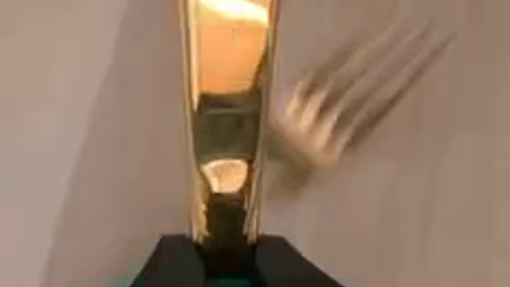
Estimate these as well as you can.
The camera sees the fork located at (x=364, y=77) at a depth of 22 centimetres.
